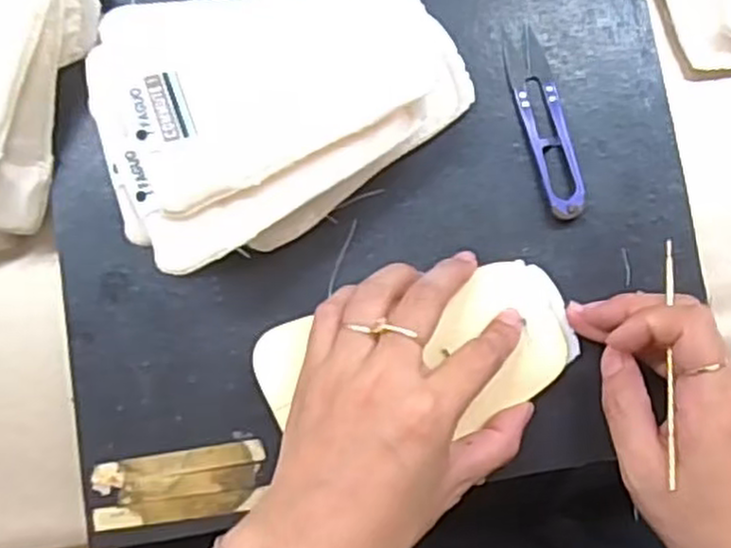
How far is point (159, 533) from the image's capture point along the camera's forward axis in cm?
38.2

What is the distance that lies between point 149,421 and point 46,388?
2.04 inches

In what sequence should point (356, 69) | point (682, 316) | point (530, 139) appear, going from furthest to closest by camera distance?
point (530, 139)
point (356, 69)
point (682, 316)

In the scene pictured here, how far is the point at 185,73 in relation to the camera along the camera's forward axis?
1.080 feet

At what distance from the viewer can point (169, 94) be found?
327 millimetres

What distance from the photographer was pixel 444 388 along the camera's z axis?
0.987ft

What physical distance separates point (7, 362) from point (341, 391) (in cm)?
18.2

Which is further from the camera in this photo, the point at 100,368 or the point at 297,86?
the point at 100,368

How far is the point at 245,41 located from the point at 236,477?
199 millimetres

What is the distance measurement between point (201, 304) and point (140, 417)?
0.058 metres

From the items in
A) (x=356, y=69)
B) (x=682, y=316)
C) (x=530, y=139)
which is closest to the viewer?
(x=682, y=316)

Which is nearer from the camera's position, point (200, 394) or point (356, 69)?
point (356, 69)

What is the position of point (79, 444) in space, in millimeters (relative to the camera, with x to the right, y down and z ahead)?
(-126, 77, 380)

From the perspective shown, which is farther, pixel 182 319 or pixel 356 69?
pixel 182 319

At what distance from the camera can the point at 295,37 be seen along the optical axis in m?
0.333

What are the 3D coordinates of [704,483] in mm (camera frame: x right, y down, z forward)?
(136, 85, 286)

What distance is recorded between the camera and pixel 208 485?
1.225 ft

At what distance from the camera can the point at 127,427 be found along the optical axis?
0.379 m

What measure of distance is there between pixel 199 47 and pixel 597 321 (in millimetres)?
212

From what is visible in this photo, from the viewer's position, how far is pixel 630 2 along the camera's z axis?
366 millimetres

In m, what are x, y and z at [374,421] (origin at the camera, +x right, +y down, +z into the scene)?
(0.005, 0.057, 0.299)

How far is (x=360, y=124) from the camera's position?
327 millimetres

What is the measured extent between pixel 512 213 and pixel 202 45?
0.523ft
